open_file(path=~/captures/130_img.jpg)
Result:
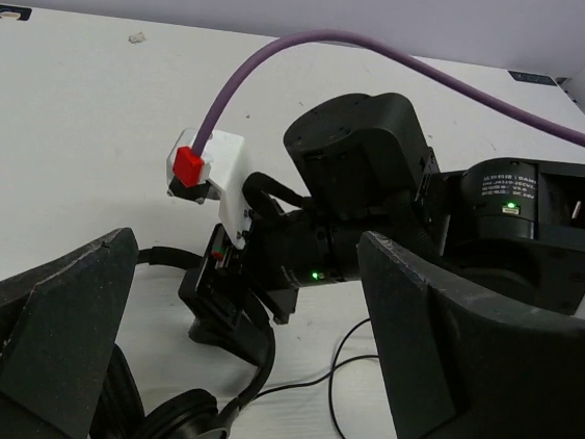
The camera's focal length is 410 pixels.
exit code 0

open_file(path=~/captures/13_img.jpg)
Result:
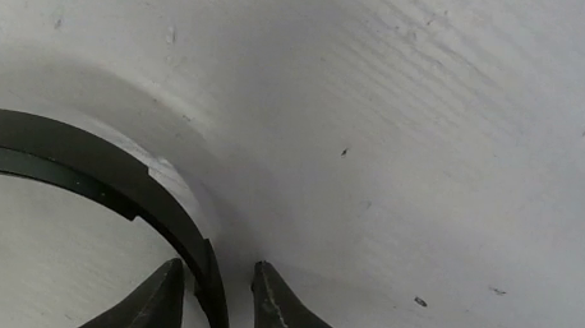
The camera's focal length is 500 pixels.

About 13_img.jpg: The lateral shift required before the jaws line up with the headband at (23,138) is 4.2 centimetres to the left.
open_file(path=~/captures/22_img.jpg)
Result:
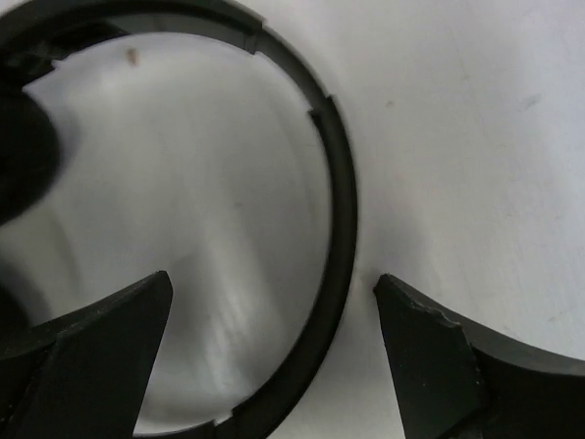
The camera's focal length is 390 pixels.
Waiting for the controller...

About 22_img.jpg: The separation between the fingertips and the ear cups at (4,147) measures 10.6 centimetres.
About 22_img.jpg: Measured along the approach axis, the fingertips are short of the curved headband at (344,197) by 2.0 centimetres.
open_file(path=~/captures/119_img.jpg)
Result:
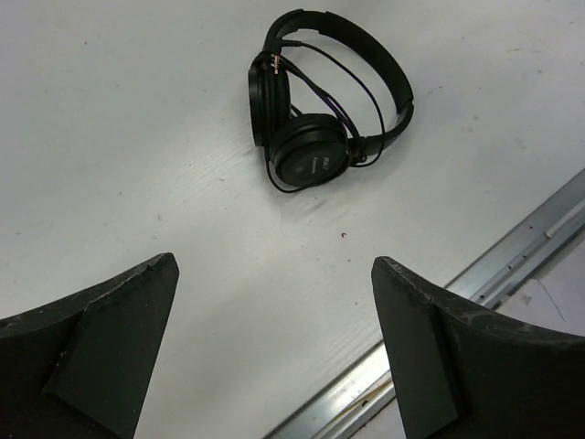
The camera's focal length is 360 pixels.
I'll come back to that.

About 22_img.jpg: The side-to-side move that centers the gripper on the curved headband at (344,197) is 2.6 centimetres to the right.
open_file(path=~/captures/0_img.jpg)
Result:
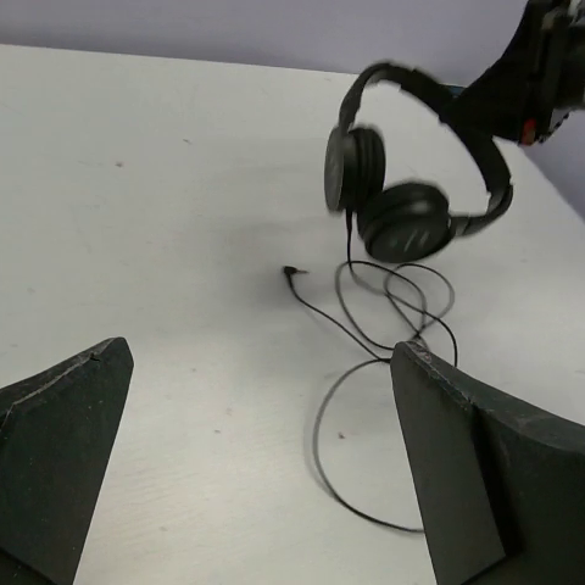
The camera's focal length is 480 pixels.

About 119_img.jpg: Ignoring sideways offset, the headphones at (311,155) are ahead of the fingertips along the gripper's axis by 14.4 centimetres.
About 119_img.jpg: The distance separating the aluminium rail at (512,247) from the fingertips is 28.9 centimetres.
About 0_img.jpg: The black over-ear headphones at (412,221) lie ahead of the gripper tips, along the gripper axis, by 17.1 centimetres.
